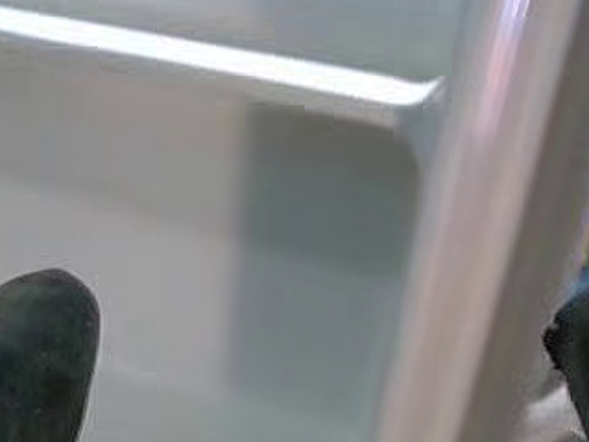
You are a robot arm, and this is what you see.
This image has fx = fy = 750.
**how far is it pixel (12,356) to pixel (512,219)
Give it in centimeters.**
21.1

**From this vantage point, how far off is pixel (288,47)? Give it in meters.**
0.318

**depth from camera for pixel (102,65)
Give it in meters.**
0.285

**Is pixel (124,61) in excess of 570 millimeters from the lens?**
no

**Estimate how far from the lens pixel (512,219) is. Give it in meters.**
0.256

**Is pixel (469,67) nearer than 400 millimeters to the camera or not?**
yes

